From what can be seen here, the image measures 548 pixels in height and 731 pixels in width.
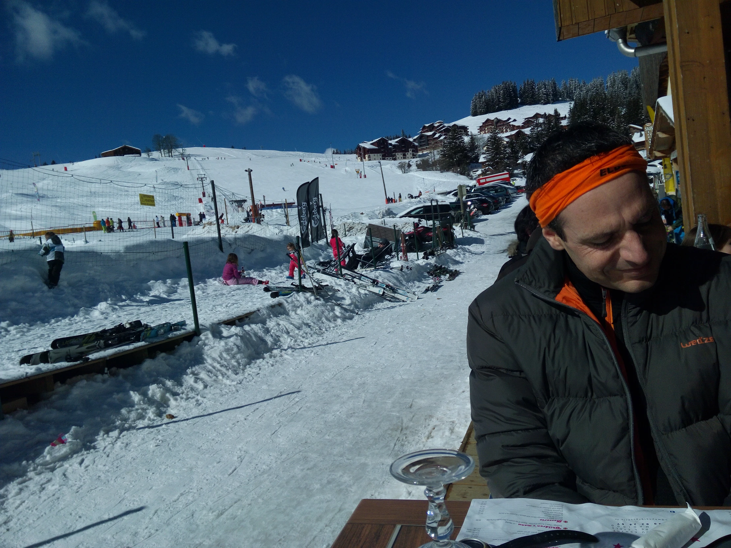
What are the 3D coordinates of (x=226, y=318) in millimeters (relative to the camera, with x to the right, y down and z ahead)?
(-2261, 718, 7855)

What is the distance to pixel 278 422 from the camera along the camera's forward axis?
4.82m

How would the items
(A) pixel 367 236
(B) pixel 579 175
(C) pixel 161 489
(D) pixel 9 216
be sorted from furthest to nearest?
(D) pixel 9 216
(A) pixel 367 236
(C) pixel 161 489
(B) pixel 579 175

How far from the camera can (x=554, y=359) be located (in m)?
1.64

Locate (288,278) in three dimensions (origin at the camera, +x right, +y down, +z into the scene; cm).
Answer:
(-217, 12, 1359)

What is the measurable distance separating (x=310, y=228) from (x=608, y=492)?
42.7 ft

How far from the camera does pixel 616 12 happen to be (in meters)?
4.48

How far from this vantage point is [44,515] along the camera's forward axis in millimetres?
3514

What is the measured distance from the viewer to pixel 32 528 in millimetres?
3367

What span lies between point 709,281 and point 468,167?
72.2 m

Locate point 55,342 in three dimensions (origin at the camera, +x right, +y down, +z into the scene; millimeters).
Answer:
(-3835, 851, 5965)

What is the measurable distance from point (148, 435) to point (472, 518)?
4.36m

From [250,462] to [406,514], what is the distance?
9.89 feet

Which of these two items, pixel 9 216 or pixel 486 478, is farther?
pixel 9 216

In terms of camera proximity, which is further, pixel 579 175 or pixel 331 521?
pixel 331 521

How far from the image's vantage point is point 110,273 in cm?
1205

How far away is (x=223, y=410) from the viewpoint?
528 centimetres

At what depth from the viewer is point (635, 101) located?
5741cm

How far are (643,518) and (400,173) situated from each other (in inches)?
2966

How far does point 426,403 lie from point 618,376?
3611 mm

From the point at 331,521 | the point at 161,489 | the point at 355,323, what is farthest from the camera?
the point at 355,323

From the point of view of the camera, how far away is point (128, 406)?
5195 millimetres

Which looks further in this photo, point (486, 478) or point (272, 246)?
point (272, 246)
